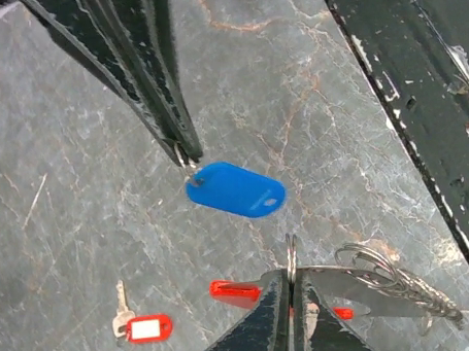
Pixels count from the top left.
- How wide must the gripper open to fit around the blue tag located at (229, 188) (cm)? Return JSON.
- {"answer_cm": 1.7}
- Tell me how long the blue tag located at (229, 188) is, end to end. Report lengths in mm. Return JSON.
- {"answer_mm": 35}
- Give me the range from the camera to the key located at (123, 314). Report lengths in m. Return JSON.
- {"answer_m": 0.408}
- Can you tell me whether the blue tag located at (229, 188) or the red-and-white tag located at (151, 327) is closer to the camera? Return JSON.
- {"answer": "blue tag"}
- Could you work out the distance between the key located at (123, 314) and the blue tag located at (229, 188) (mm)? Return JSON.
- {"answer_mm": 294}
